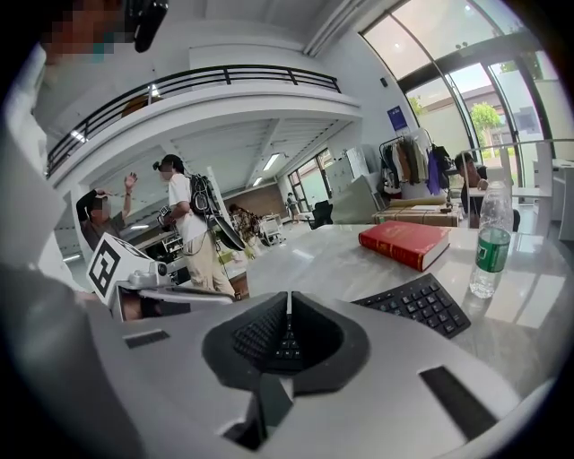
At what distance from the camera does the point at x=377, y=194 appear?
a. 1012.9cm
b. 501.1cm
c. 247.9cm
c
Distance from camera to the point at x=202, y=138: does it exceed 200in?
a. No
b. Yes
a
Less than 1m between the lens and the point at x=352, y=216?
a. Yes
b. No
b
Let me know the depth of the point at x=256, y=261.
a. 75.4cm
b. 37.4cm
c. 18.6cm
a
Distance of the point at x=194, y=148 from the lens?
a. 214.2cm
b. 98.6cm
a
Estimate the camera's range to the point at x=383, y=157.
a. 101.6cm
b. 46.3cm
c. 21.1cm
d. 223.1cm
d
